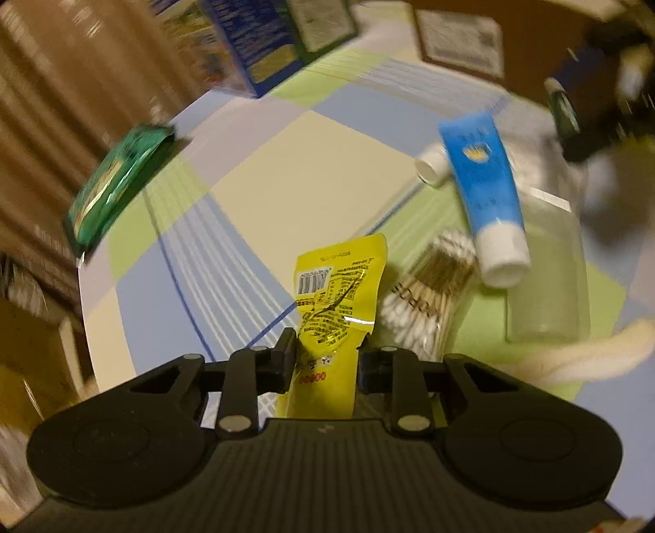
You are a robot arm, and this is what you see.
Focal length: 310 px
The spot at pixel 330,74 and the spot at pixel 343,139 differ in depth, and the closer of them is the spot at pixel 343,139.
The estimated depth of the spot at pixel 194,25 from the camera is 293 millimeters.
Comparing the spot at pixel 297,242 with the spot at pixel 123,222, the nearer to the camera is the spot at pixel 297,242.
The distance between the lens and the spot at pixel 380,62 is 331 millimeters.
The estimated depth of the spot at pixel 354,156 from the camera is 246 millimeters.
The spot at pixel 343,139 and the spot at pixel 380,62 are 171 millimeters apart.
